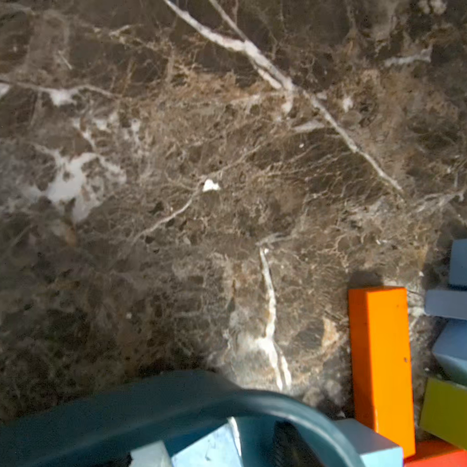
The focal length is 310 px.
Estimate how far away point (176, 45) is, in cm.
14.8
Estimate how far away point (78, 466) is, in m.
0.071
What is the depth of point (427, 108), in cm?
20.1
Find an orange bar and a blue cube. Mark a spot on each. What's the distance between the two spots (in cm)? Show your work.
Orange bar: at (377, 306), depth ≈ 16.6 cm
Blue cube: at (455, 304), depth ≈ 18.0 cm
Difference across the image ≈ 5.5 cm
Depth difference = 18.0 - 16.6 = 1.4 cm
Total distance = √(difference across the image² + depth difference²) = √(5.5² + 1.4²) = 5.7 cm
